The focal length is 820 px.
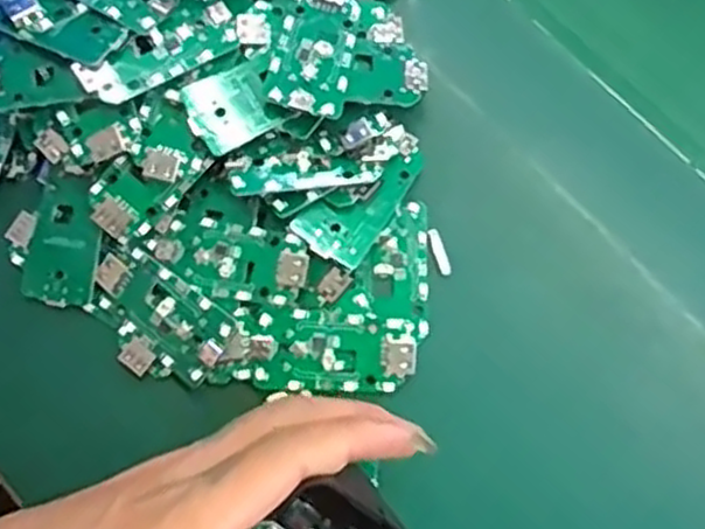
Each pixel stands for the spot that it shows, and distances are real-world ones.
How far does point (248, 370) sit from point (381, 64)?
0.137 m

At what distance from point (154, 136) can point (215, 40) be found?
0.046 metres

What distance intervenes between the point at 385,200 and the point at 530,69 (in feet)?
0.337

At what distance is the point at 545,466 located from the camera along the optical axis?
13.26 inches

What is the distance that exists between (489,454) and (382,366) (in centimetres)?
5.8

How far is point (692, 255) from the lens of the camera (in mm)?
353

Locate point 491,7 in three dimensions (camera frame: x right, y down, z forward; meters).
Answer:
(0.066, -0.121, 0.371)

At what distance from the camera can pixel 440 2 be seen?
0.366 m

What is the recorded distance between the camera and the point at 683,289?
1.126 feet

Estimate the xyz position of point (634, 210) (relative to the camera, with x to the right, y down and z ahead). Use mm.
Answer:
(126, -25, 360)

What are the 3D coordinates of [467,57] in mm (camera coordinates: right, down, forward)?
(53, -96, 369)

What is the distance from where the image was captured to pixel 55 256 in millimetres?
347

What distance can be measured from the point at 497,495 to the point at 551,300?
0.082m

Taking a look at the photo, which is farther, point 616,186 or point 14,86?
point 616,186

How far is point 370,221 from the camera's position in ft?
1.083

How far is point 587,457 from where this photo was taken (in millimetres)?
334

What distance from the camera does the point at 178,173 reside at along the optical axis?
1.081ft

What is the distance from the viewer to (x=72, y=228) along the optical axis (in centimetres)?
34.6

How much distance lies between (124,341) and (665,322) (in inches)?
8.74
